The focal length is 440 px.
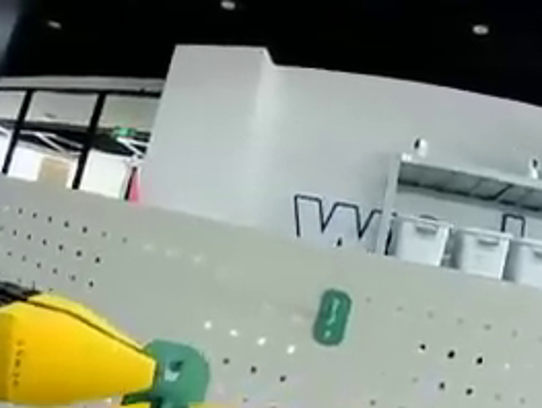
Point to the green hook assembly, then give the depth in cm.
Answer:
(178, 371), 12.2 cm

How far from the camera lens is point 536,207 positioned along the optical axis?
2.536 meters

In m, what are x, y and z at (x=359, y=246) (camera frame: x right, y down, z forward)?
(0.586, 0.271, 2.814)

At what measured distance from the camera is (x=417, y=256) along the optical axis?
2.160 metres

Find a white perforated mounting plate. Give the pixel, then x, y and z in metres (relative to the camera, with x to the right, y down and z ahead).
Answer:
(301,355), at (0.029, 0.122, 0.341)

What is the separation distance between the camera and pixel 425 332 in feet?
1.056

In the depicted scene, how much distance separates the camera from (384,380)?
12.66 inches

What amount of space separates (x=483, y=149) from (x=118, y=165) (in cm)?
308.2

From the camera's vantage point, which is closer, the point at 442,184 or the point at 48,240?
the point at 48,240

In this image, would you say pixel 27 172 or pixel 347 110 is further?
pixel 27 172

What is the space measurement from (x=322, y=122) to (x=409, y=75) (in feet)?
2.541

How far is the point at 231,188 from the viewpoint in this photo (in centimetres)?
285.3

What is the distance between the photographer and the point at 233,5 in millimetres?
2660

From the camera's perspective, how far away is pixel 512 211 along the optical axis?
2.658 metres

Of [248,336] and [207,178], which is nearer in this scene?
[248,336]

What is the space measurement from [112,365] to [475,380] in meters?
0.305

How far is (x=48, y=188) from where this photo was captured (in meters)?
0.438

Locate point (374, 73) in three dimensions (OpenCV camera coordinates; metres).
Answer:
(0.797, -0.945, 3.086)

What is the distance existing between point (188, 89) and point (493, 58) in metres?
2.208
